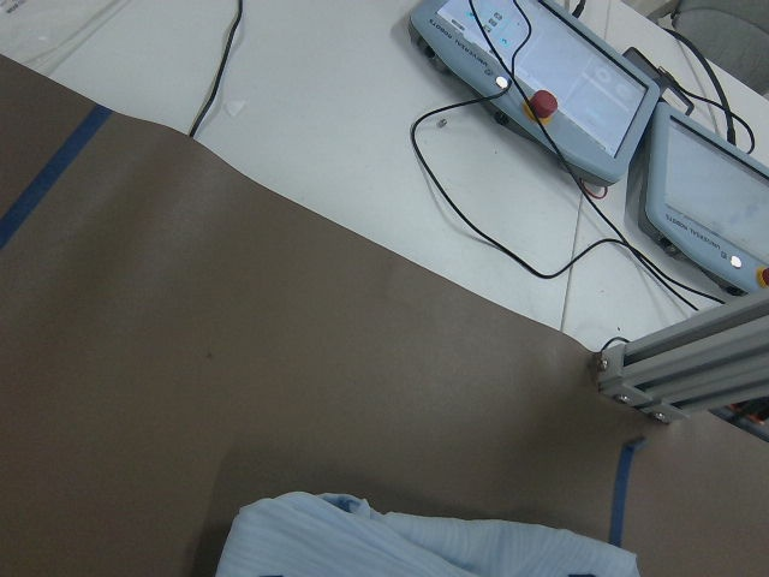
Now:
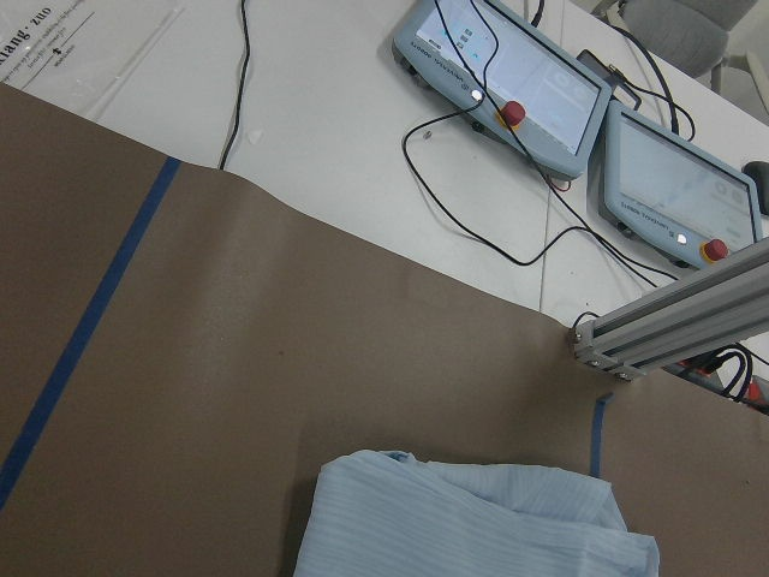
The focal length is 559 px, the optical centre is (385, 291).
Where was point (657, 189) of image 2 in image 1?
[709, 203]
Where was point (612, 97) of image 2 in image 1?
[660, 99]
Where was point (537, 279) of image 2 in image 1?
[560, 295]
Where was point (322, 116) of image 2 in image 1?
[319, 92]
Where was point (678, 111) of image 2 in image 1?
[735, 121]
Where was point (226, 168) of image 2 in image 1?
[197, 140]
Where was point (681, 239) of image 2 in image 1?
[735, 262]
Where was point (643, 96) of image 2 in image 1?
[696, 103]
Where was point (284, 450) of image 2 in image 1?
[194, 482]
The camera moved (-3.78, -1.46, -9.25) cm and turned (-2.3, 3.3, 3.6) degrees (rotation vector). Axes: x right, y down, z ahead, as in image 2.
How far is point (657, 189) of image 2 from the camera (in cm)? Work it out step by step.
Same point in image 1: (709, 203)
Lens distortion: small
Corrected for the turn = (709, 203) rotated by (2.3, -3.3, -3.6) degrees = (663, 164)
Parallax in y = 164 − 189 = -25 px
Pixels from centre = 164 − 291 = -127 px
Depth = (focal length × move down − pixels from centre × move ahead) / parallax = (559 × (-1.46) − (-127) × (-9.25)) / (-25) = (-816.14 − 1174.75) / (-25) = -1990.89 / (-25) = 79.6 cm
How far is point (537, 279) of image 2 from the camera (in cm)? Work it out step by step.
Same point in image 1: (560, 295)
Lens distortion: small
Corrected for the turn = (560, 295) rotated by (2.3, -3.3, -3.6) degrees = (525, 263)
Parallax in y = 263 − 279 = -16 px
Pixels from centre = 263 − 291 = -28 px
Depth = (focal length × move down − pixels from centre × move ahead) / parallax = (559 × (-1.46) − (-28) × (-9.25)) / (-16) = (-816.14 − 259) / (-16) = -1075.14 / (-16) = 67.2 cm
